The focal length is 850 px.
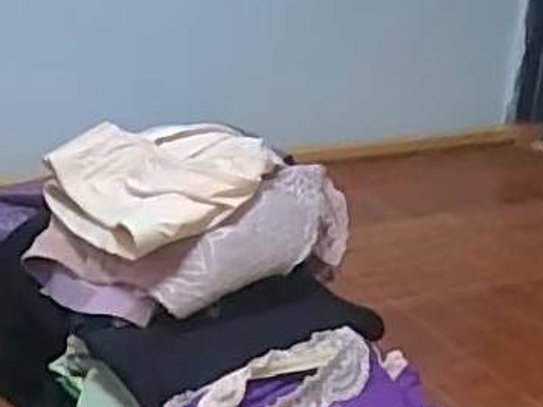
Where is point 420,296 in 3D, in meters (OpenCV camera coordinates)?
(0.193, 0.123, 1.166)

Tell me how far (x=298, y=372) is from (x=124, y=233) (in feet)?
0.540

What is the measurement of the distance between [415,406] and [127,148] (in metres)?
0.332

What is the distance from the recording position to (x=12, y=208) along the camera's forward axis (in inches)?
44.08

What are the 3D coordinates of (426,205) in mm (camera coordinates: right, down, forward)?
(310, 2, 1793)

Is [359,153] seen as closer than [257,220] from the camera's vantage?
No

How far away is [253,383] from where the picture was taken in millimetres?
615

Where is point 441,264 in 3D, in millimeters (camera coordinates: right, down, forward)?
(239, 87, 1263)

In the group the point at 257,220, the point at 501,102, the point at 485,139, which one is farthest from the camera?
the point at 501,102

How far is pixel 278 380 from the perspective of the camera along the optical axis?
0.621 metres

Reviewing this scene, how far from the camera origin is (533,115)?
7.427ft

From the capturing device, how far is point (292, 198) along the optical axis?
71.1 cm

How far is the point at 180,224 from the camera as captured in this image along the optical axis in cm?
64.5

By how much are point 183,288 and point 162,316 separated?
3.3 cm

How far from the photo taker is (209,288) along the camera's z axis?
65.3cm

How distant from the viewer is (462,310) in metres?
1.143

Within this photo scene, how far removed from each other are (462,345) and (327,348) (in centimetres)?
41.8

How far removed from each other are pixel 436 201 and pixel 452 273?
22.67 inches

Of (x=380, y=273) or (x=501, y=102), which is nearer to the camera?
(x=380, y=273)

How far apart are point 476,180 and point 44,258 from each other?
125.9 cm

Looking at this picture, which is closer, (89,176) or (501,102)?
(89,176)

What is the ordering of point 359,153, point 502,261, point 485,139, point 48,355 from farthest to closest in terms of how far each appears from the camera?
point 485,139 → point 359,153 → point 502,261 → point 48,355

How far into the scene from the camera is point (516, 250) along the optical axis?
1.378m
